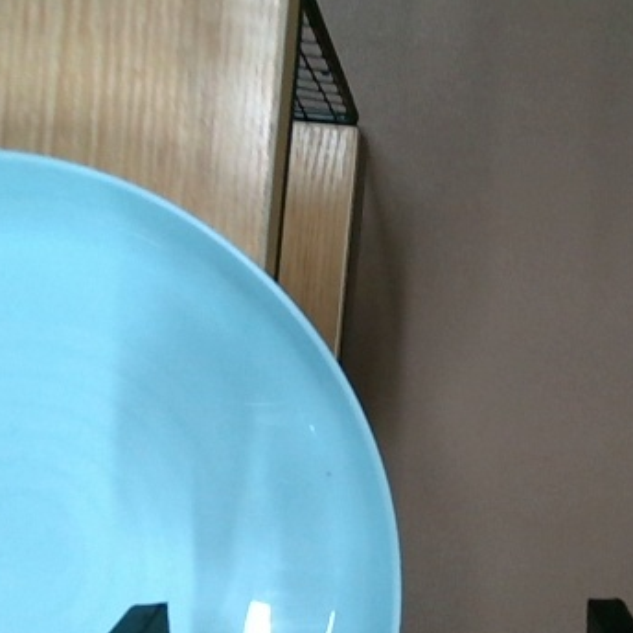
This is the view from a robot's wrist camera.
my fingertips and the plate at (x=54, y=462), less than 20 cm apart? Write 1 for yes and 0 for no.
1
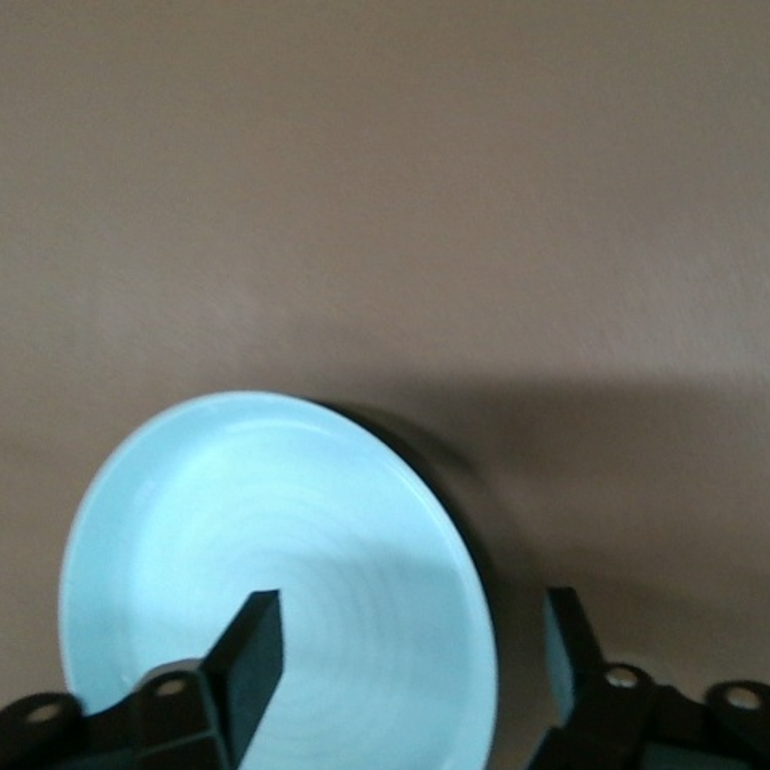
my fingertips and the plate at (x=265, y=554), less than 4 cm apart? Write 1 for yes and 0 for no.
0
